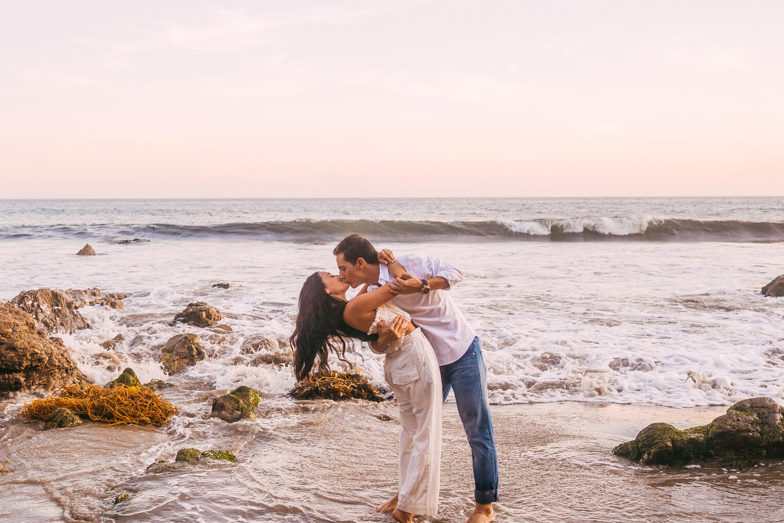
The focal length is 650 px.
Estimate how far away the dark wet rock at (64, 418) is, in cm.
575.0
